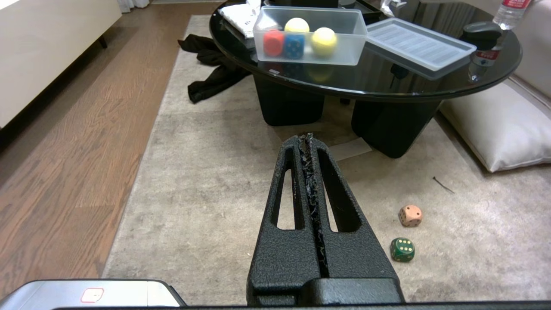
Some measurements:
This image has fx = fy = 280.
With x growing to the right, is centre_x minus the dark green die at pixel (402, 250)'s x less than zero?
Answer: Yes
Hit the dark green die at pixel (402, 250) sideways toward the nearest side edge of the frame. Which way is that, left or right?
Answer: Right
